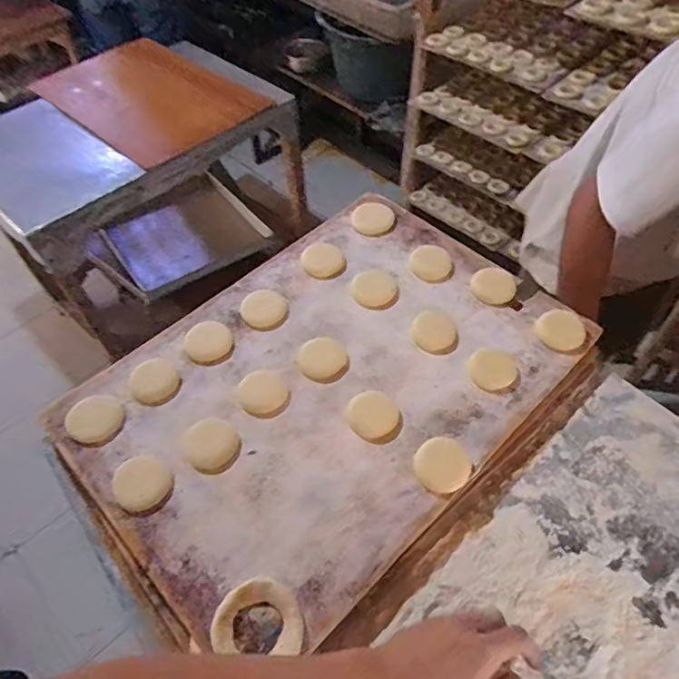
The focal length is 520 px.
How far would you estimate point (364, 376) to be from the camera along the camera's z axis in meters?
0.671

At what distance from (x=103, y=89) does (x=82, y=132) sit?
8.31 inches

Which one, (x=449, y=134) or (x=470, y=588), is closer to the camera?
(x=470, y=588)

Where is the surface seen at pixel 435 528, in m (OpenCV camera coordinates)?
(0.108, 0.213, 0.590)

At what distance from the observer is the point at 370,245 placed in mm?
807

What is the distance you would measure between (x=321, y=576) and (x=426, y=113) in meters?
1.681

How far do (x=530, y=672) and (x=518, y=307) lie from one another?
17.03 inches

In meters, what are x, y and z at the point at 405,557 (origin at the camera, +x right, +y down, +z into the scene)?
(0.072, 0.239, 0.575)

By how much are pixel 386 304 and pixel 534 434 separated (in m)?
0.260

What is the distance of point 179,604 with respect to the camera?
0.523 metres

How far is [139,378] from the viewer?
0.683 metres

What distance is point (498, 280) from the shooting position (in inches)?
29.28

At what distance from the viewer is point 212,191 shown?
2.006 metres

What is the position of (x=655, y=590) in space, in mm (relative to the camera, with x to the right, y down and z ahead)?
(329, 261, 545)

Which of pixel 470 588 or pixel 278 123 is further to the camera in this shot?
pixel 278 123

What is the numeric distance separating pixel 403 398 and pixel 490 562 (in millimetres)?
204

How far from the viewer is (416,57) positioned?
1.657 metres

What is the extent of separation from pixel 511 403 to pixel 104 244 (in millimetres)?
1660

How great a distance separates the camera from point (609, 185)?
0.761m

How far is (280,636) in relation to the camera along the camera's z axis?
491mm

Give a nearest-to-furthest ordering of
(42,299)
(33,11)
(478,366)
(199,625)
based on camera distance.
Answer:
(199,625), (478,366), (33,11), (42,299)

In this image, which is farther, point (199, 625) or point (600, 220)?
point (600, 220)

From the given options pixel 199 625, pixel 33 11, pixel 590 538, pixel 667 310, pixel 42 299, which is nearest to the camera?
pixel 199 625
